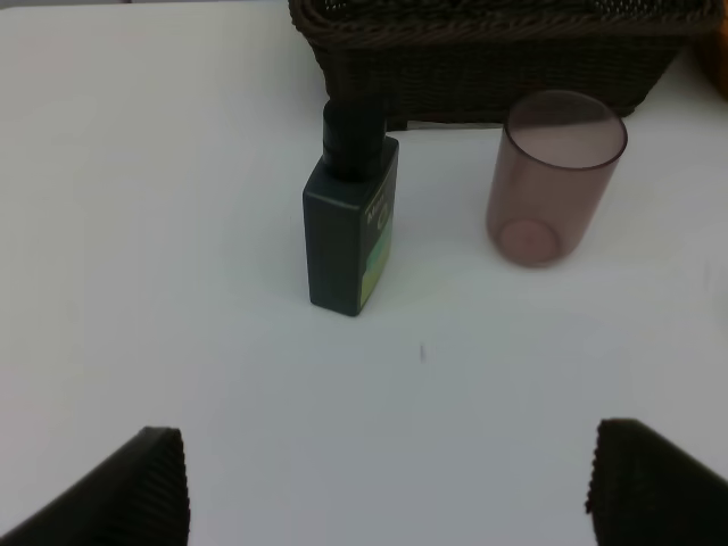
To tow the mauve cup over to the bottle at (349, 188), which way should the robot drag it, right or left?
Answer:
Left
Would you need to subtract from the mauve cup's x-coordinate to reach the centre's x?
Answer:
Yes
